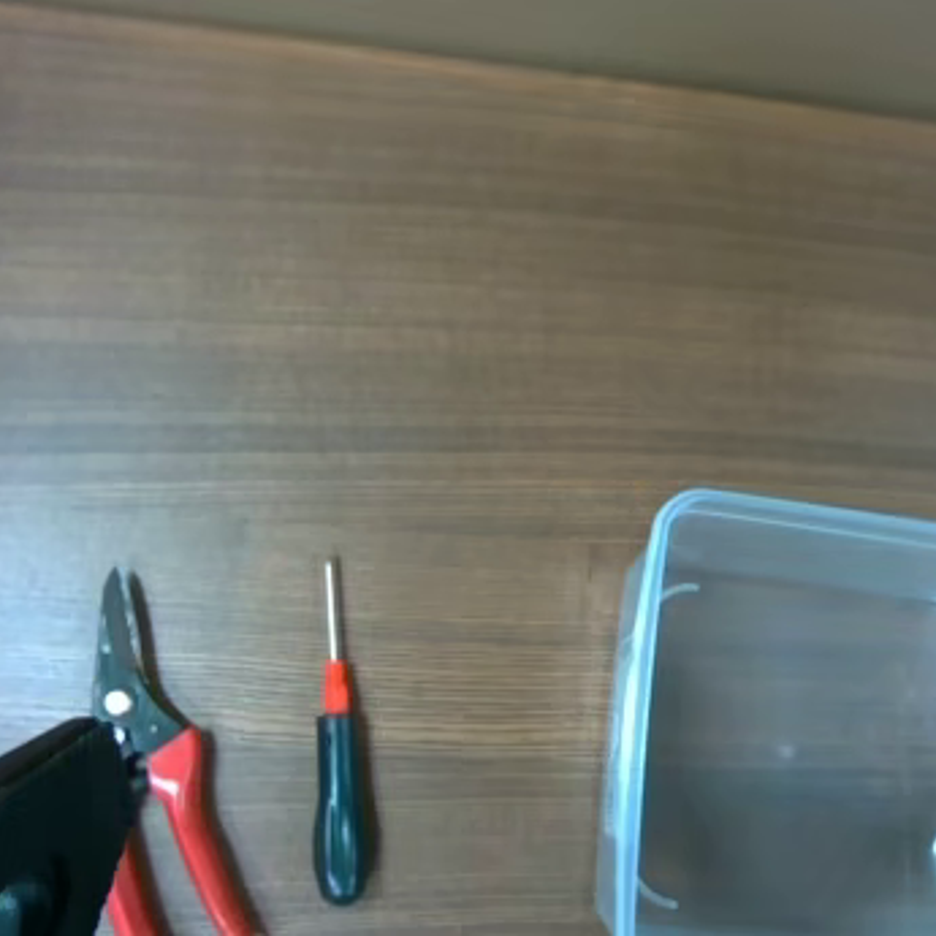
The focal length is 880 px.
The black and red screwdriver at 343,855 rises 1.7 centimetres from the tabletop.
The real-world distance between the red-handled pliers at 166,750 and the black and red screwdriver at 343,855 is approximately 8.7 centimetres.
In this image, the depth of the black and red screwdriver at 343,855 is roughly 36.3 centimetres.
